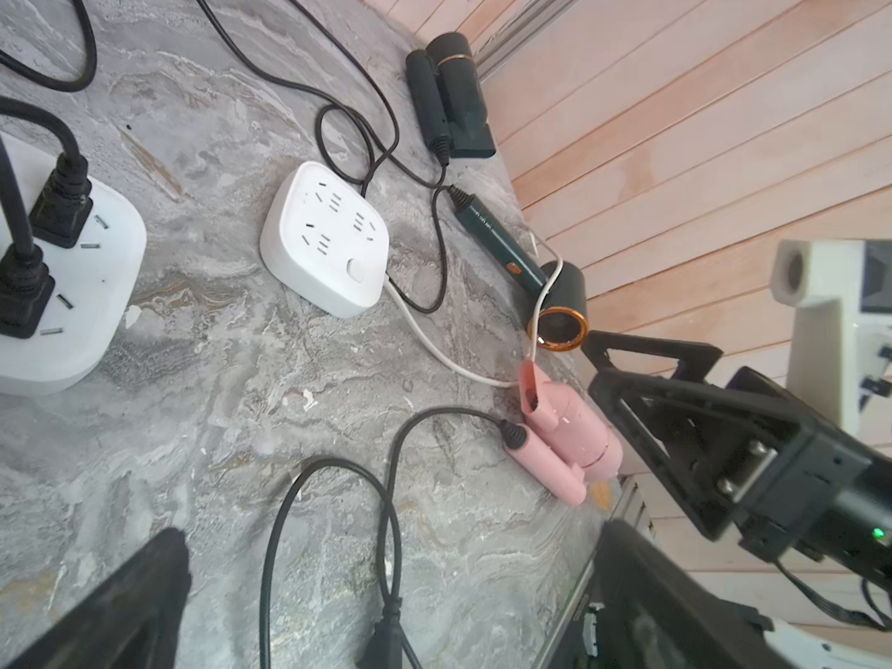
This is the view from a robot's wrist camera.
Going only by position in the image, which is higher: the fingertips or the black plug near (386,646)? In the image, the fingertips appear higher than the black plug near (386,646).
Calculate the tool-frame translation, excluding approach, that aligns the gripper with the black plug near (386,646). It's 0.004 m to the left and 0.192 m down.
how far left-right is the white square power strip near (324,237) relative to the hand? Should be 0.050 m to the left.
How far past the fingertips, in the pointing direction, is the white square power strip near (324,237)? Still 0.227 m.
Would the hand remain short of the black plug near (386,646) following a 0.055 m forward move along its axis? Yes
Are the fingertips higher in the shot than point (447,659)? Yes.
